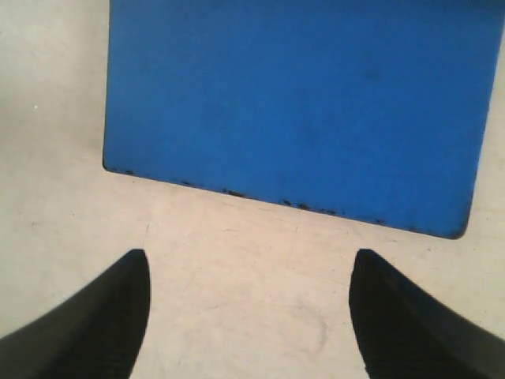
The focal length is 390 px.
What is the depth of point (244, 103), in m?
0.194
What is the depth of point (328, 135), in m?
0.179
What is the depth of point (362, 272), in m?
0.107
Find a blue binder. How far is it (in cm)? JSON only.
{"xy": [332, 106], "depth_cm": 17.8}
